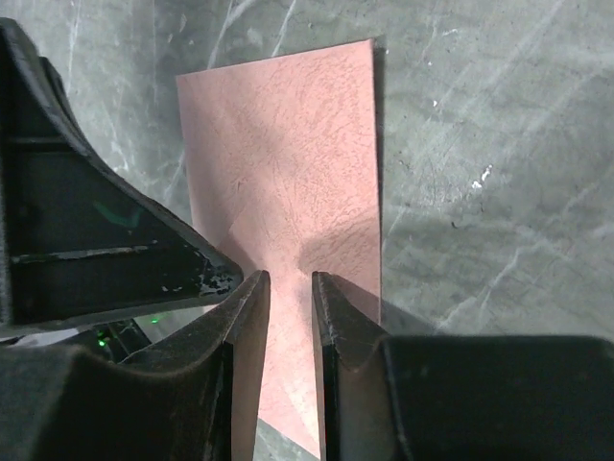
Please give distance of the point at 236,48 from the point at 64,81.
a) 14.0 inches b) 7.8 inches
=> b
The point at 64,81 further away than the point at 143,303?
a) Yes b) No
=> a
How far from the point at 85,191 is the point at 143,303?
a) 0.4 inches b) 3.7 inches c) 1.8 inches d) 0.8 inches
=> c
